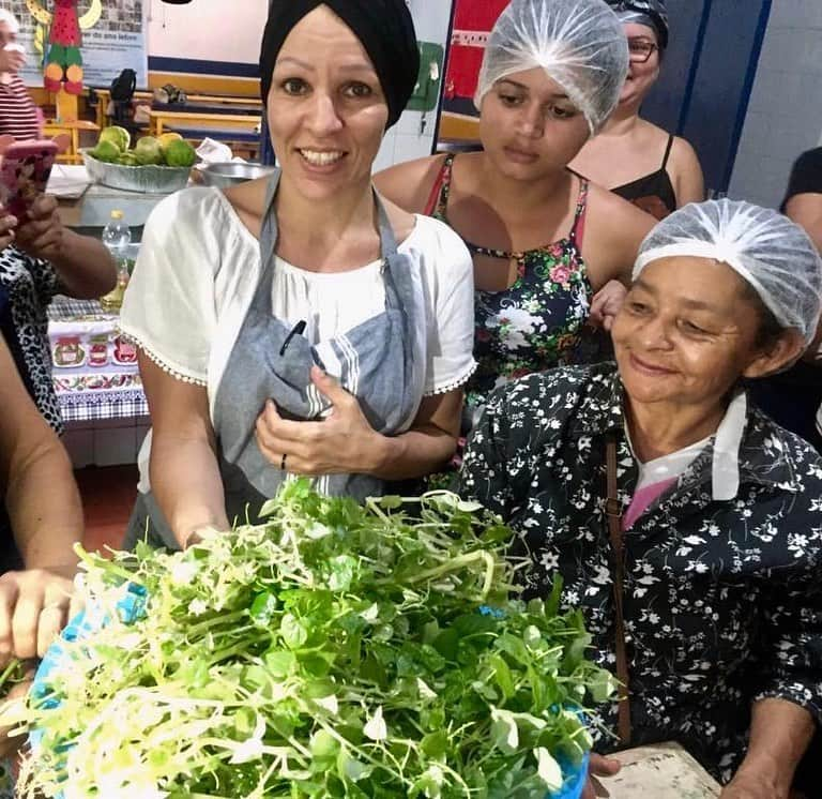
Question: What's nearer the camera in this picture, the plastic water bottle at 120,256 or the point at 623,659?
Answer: the point at 623,659

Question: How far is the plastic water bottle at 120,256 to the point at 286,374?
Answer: 1.39 m

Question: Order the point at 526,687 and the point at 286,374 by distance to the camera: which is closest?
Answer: the point at 526,687

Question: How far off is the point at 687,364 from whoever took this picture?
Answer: 2.31 m

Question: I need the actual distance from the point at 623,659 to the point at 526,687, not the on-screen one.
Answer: 0.56 m

